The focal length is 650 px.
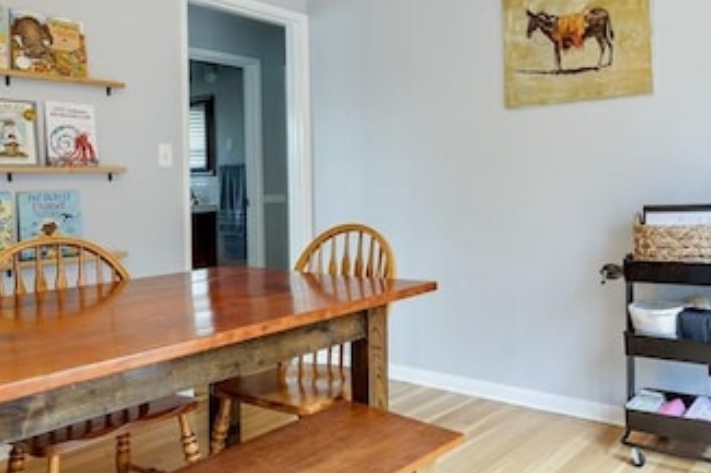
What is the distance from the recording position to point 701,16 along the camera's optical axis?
2.38 meters

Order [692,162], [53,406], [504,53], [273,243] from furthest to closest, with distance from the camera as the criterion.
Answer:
[273,243] → [504,53] → [692,162] → [53,406]

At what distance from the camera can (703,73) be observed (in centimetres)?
239

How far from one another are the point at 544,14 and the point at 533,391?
5.63ft

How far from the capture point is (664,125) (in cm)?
250

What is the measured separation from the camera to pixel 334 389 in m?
1.97

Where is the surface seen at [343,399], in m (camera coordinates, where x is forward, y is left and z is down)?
(1.89, 0.03, 0.47)

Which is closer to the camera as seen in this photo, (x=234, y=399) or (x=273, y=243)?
(x=234, y=399)

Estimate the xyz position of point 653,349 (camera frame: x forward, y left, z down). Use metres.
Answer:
(2.28, -1.09, 0.41)

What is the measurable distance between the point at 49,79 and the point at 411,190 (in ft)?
5.60

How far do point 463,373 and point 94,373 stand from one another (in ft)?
7.96

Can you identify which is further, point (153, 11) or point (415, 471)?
point (153, 11)

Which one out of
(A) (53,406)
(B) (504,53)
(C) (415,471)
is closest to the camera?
(A) (53,406)

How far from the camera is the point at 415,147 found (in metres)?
3.35

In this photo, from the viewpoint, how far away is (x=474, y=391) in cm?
319

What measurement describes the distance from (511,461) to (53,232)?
2043 millimetres

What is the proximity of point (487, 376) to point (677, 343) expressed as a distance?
1.08 m

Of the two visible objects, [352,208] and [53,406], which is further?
[352,208]

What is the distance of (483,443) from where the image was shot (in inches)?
101

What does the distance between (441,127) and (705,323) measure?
1578mm

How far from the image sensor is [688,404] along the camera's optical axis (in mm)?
2318

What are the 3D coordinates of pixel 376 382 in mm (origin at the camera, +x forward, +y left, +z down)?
(1759, -63, 390)

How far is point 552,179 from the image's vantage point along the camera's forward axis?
2843 millimetres
